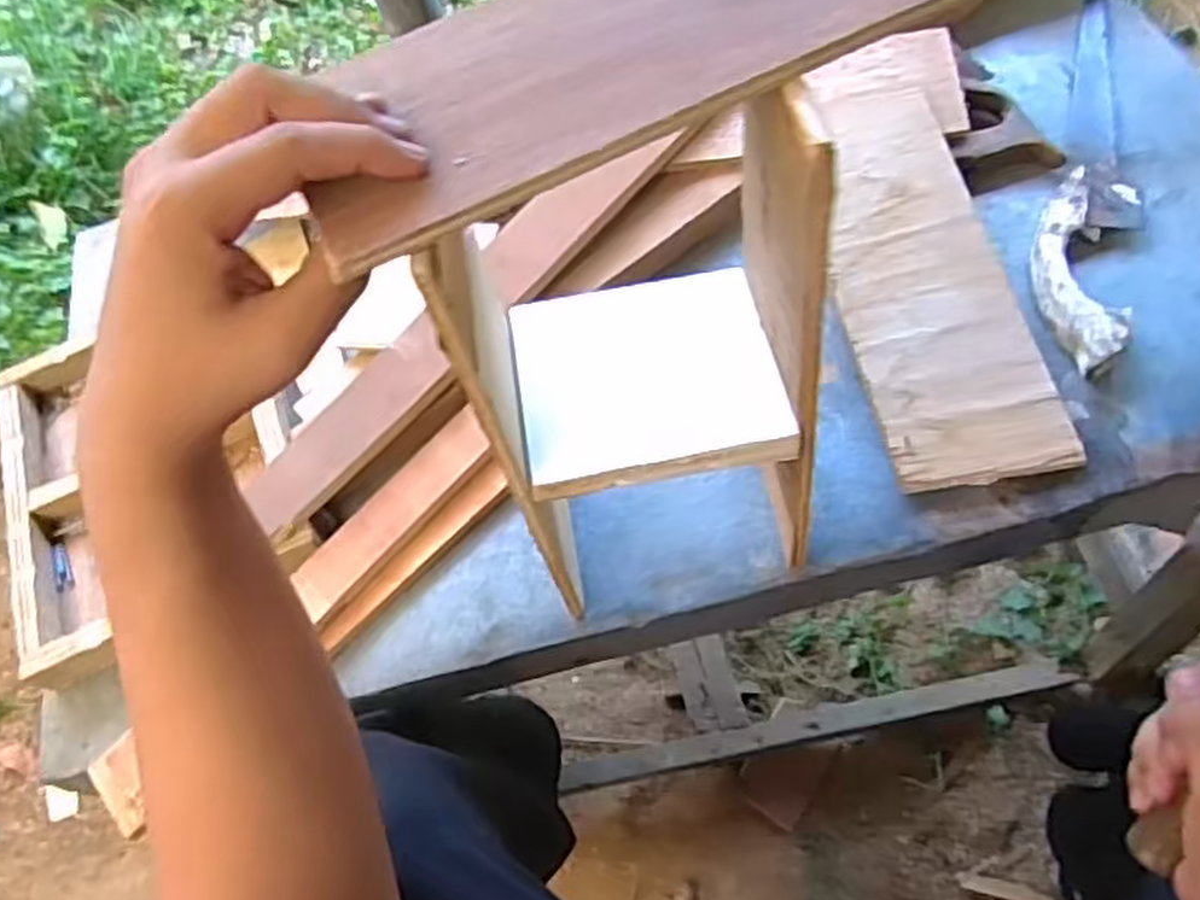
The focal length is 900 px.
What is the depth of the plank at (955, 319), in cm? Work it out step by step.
Edges: (861, 97), (998, 482)
Real span ≈ 28.2 cm
Apparent span = √((998 - 861)² + (482 - 97)²) = 409 px
Depth = focal length × real span / apparent span = 900 × 28.2 / 409 = 62.1 cm
